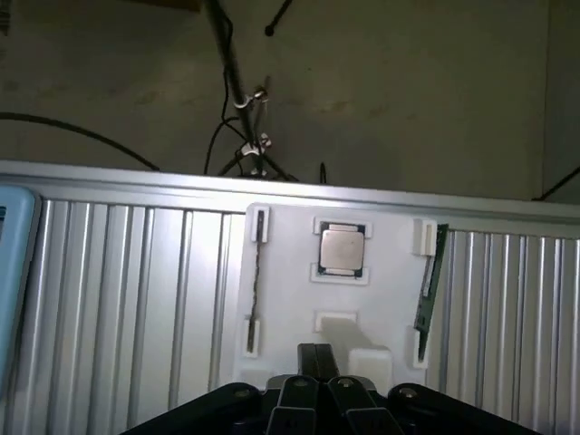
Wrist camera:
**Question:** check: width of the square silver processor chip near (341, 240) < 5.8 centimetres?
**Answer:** Yes

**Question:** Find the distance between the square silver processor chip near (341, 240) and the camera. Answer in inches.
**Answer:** The camera is 13.8 inches from the square silver processor chip near (341, 240).

